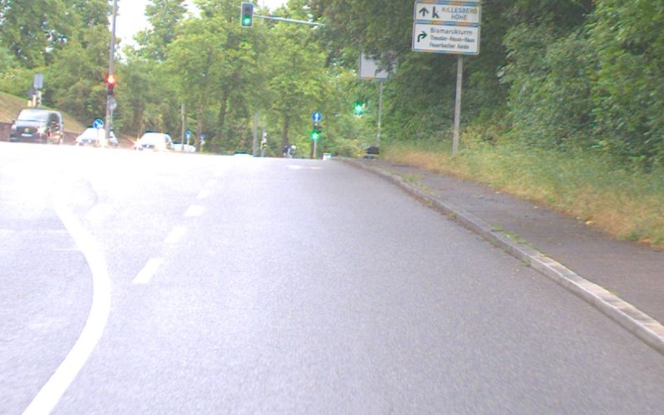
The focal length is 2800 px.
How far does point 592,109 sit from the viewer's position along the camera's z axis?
46.6 metres

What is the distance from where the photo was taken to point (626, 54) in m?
39.8

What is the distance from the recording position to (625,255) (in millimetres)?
24755

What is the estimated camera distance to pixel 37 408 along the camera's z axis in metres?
13.3

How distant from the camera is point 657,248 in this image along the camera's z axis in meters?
25.7
